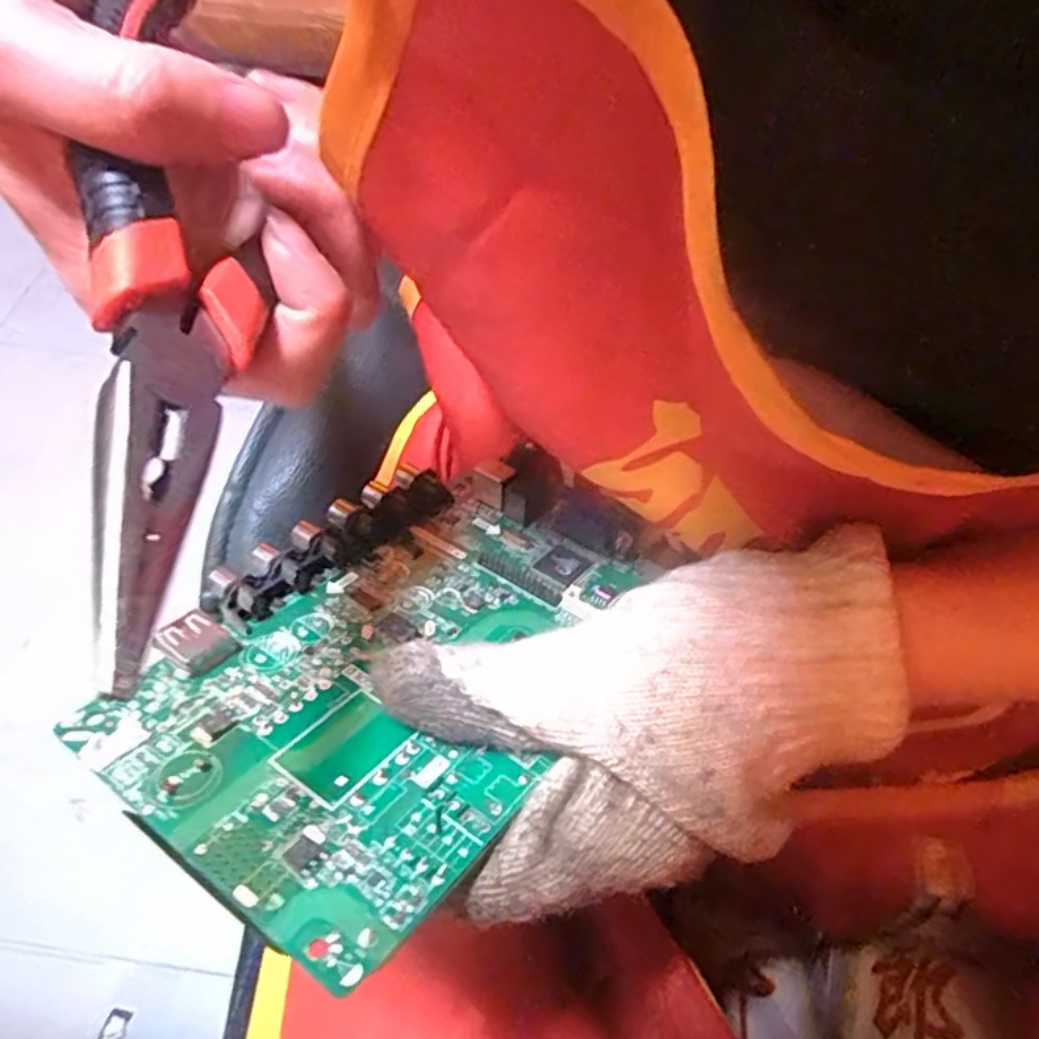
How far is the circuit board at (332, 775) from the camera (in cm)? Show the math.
Edge pixels: (596, 495), (203, 888)
Actual span ≈ 15.0 cm
Apparent span = √((596 − 203)² + (888 − 495)²) = 556 px
Focal length ≈ 750 px
Depth = focal length × actual span ÷ apparent span = 750 × 15.0 ÷ 556 = 20.2 cm
